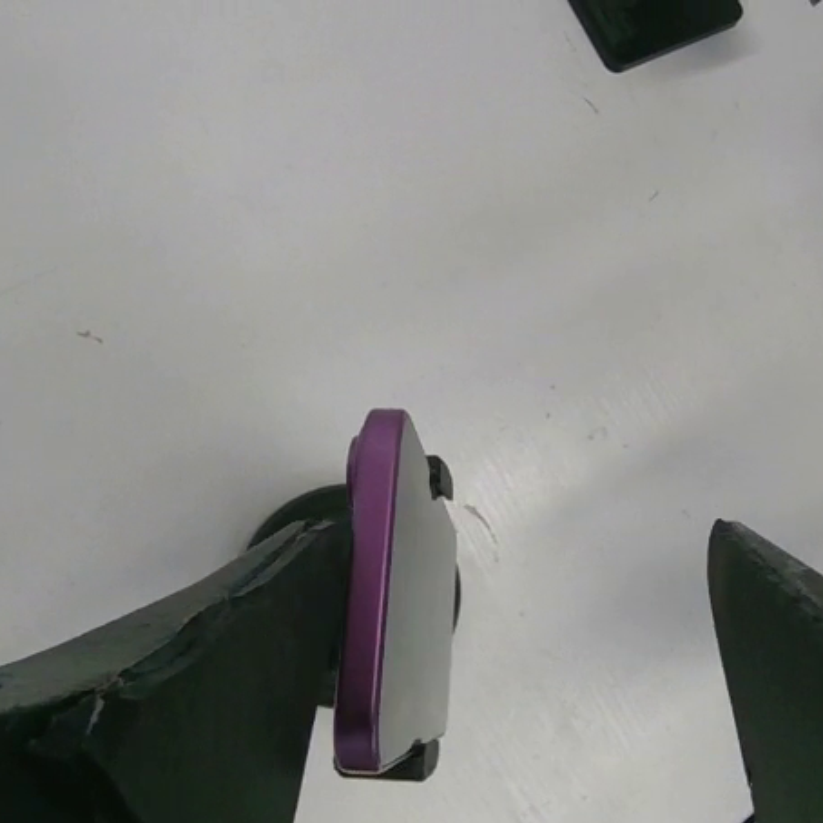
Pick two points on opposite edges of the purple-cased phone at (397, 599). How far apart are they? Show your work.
Physical size ≈ 6.7 cm
Endpoints: (389, 769), (407, 414)
Size in the image = √((407 - 389)² + (769 - 414)²) = 355 px
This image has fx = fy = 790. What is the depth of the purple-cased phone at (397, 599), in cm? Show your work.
Depth = focal length · physical size / size in the image = 790 · 6.7 / 355 = 14.9 cm
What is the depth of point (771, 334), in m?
0.501
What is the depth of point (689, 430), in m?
0.475
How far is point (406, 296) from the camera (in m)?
0.438
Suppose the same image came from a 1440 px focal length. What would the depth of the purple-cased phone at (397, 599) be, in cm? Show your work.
Depth = focal length · physical size / size in the image = 1440 · 6.7 / 355 = 27.2 cm
